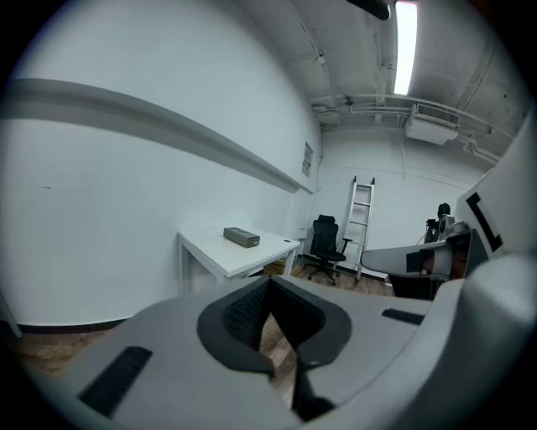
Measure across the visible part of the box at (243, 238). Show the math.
True span: about 28.2 cm
Edge pixels: (223, 231), (259, 244)
Span in pixels = sqrt((259 - 223)^2 + (244 - 231)^2) = 38 px
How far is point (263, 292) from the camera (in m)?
0.09
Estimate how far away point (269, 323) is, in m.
1.00
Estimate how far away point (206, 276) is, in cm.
103.4
